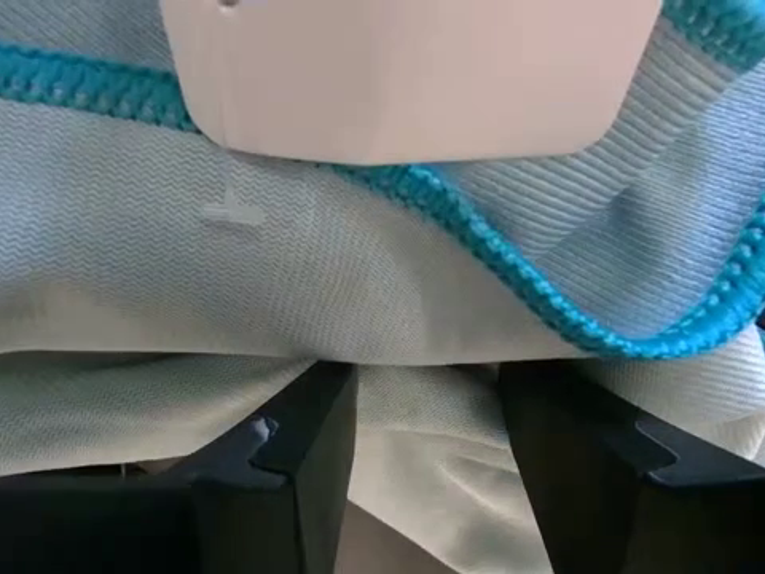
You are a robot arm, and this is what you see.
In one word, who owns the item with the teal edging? Unknown
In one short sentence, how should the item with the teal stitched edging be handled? It should be moved gently so that its stitching does not snag.
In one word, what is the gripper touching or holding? Cloth
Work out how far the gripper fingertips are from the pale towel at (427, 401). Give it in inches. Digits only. 0.3
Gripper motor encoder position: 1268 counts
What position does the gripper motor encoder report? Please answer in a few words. 1268 counts
